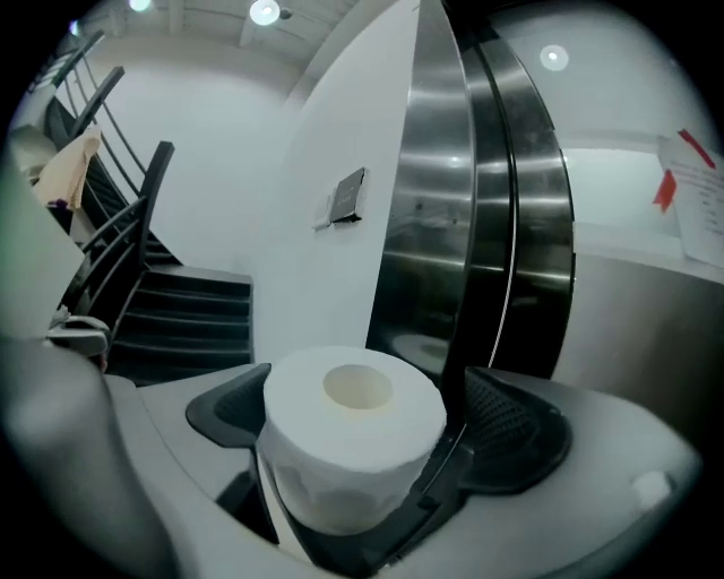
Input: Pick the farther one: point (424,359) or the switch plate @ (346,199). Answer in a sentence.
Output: Comparing how far point (424,359) and the switch plate @ (346,199) are from the camera, the farther is the switch plate @ (346,199).
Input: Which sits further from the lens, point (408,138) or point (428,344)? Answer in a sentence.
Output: Of point (428,344) and point (408,138), the one with the larger depth is point (408,138).
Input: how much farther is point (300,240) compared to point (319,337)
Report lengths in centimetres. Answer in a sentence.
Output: The depth offset of point (300,240) relative to point (319,337) is 15.4 cm.
